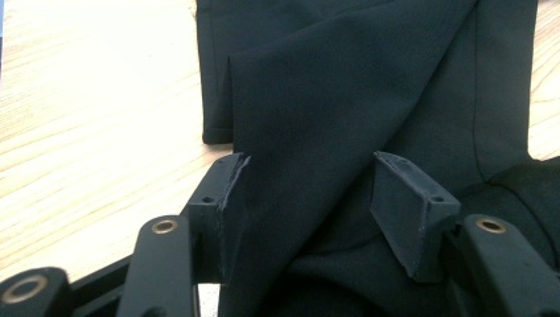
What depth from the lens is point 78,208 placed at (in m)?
0.151

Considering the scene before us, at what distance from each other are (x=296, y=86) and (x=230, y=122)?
0.046 meters

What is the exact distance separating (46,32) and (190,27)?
127 mm

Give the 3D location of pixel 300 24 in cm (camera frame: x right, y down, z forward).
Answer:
(1.5, -9.8, 20.9)

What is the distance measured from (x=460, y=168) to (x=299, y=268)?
92mm

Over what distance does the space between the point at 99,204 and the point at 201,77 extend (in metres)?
0.098

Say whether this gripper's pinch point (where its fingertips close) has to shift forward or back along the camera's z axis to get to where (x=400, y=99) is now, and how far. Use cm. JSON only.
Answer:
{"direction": "forward", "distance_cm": 2.8}

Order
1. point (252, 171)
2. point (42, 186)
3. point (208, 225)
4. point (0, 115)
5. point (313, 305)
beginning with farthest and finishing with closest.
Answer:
point (0, 115) → point (42, 186) → point (252, 171) → point (313, 305) → point (208, 225)

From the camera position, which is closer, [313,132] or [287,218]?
[287,218]

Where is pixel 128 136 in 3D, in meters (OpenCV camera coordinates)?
(-0.091, -0.013, 0.172)

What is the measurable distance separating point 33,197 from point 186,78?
0.111 metres

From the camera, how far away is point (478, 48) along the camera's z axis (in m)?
0.180

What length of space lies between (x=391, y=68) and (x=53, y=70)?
236mm

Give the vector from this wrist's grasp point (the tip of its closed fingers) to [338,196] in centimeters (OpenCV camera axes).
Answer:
(1.3, 0.7, -0.3)

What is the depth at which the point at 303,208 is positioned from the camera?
0.349ft

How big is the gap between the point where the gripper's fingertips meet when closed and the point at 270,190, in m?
0.015

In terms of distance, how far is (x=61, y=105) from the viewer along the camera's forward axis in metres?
0.192

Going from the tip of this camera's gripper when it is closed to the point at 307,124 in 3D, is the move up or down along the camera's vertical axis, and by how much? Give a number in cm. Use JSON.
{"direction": "up", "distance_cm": 2.3}

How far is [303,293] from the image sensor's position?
0.095 m

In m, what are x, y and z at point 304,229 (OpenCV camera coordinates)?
(0.009, 0.025, 0.101)

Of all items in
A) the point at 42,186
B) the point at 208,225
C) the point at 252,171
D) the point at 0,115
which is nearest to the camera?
the point at 208,225

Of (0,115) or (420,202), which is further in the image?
(0,115)

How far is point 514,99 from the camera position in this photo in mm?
162

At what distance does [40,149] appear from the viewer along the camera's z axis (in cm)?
17.3

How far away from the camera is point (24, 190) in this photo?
0.159 metres

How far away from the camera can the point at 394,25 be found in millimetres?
160

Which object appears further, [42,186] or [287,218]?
[42,186]
